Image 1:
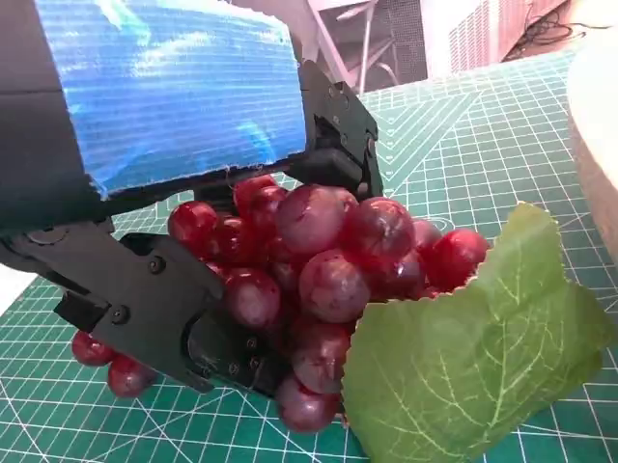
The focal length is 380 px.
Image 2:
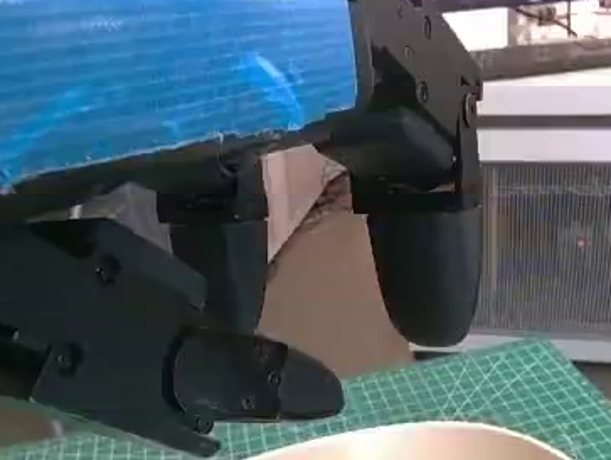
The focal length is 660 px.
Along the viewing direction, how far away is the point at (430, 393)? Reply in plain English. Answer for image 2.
The point at (430, 393) is at a depth of 0.432 m.

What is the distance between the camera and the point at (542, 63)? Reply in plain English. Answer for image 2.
The camera depth at the point at (542, 63) is 1.355 m.

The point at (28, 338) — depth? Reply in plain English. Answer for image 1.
The camera sees the point at (28, 338) at a depth of 0.212 m.

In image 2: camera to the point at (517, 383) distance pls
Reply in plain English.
Relative to the camera, the point at (517, 383) sits at a depth of 0.431 m.

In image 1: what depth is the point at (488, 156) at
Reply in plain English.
The camera depth at the point at (488, 156) is 0.207 m.

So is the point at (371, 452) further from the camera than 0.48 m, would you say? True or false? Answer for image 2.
false

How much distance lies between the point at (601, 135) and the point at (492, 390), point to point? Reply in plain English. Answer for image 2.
The point at (492, 390) lies at a distance from the point at (601, 135) of about 1.032 m.

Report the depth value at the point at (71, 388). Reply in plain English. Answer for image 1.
The range from the camera to the point at (71, 388) is 0.173 m.

